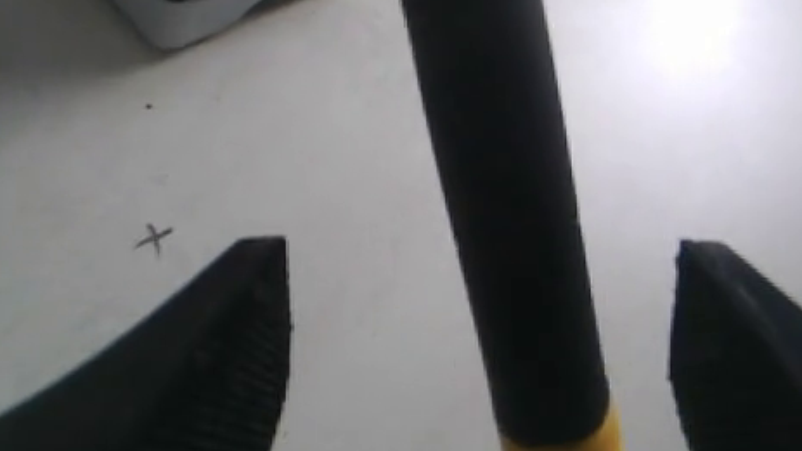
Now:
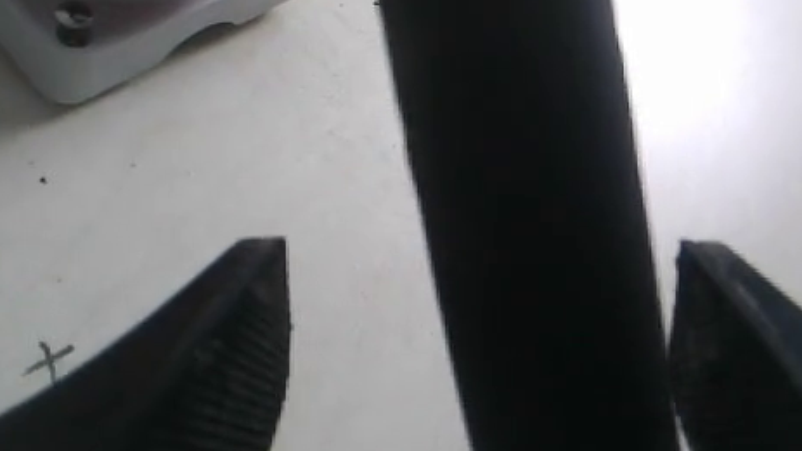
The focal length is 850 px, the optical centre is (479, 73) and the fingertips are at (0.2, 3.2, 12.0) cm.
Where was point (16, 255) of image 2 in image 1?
[128, 161]
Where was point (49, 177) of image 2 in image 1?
[153, 104]
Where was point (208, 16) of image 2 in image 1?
out of view
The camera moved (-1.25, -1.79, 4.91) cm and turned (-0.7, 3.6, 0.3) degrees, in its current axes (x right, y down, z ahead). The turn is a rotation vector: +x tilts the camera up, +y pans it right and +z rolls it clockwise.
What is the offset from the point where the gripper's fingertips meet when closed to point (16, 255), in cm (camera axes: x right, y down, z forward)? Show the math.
Match in image 1: (128, 161)
Lens distortion: small
With the camera's turn undone = (128, 161) rotated by (0.7, -3.6, -0.3) degrees = (65, 155)
Shift in y = 155 - 255 = -100 px
Pixels from centre = 155 - 73 = 82 px
Depth = (focal length · move down - pixels from centre · move ahead) / shift = (850 · (-1.79) - 82 · 4.91) / (-100) = (-1521.5 - 402.62) / (-100) = -1924.12 / (-100) = 19.2 cm
Right of the camera ≈ -10.3 cm
Down from the camera ≈ 4.1 cm
Offset = (right, down, depth) - fingertips = (-10.3, 4.1, 19.2) - (0.2, 3.2, 12.0) = (-10.5, 0.9, 7.2) cm
Between the fingers? no
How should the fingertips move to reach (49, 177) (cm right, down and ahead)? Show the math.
Match in image 1: (153, 104)
Lens distortion: small
With the camera's turn undone = (153, 104) rotated by (0.7, -3.6, -0.3) degrees = (90, 96)
Shift in y = 96 - 177 = -81 px
Pixels from centre = 96 - 73 = 23 px
Depth = (focal length · move down - pixels from centre · move ahead) / shift = (850 · (-1.79) - 23 · 4.91) / (-81) = (-1521.5 - 112.93) / (-81) = -1634.43 / (-81) = 20.2 cm
Right of the camera ≈ -10.0 cm
Down from the camera ≈ 2.4 cm
Offset = (right, down, depth) - fingertips = (-10.0, 2.4, 20.2) - (0.2, 3.2, 12.0) = (-10.2, -0.8, 8.2) cm
Between the fingers? no
